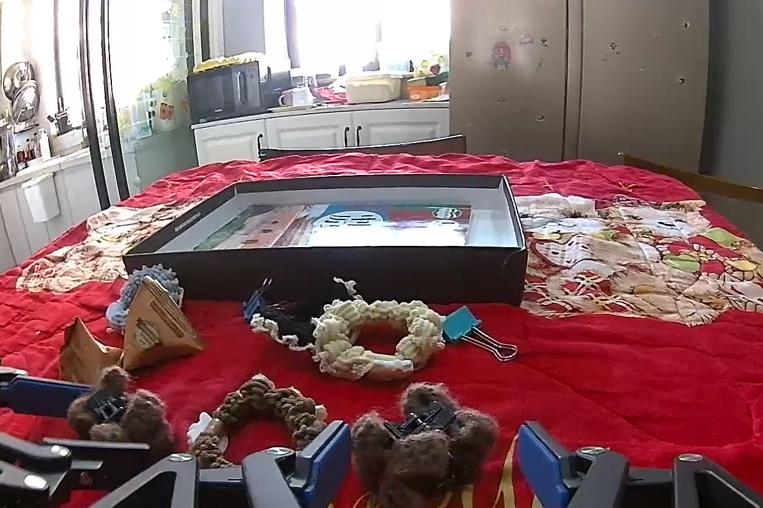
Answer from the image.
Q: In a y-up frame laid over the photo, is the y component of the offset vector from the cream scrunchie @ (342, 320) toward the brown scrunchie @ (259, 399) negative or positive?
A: negative
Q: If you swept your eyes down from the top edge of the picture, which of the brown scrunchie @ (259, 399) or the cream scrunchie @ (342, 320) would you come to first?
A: the cream scrunchie
